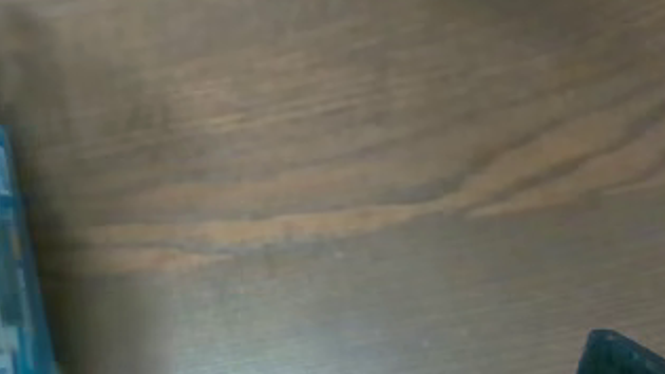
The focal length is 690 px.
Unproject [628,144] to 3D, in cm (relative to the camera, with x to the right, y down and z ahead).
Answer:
(16.6, -2.5, 41.6)

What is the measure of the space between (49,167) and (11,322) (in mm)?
102

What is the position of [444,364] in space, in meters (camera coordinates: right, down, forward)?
(0.060, 0.098, 0.404)

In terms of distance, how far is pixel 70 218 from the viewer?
0.422m

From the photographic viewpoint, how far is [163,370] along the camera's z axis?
408mm

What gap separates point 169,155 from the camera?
0.425m

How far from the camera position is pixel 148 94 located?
0.430 metres

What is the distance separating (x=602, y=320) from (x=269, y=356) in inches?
7.29

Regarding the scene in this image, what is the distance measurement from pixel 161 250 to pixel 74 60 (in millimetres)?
141

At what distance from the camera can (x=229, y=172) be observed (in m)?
0.422

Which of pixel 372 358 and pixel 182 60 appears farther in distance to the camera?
pixel 182 60

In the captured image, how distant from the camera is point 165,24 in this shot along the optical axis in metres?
0.436

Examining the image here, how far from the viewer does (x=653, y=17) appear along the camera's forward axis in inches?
16.71

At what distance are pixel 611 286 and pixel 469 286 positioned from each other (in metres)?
0.075

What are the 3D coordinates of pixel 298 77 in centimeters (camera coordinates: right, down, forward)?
(-2.2, -6.9, 42.8)

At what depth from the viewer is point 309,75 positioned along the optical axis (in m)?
0.428

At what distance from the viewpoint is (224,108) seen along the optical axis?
427 millimetres

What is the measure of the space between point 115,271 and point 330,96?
0.172m

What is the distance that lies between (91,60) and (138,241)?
126mm
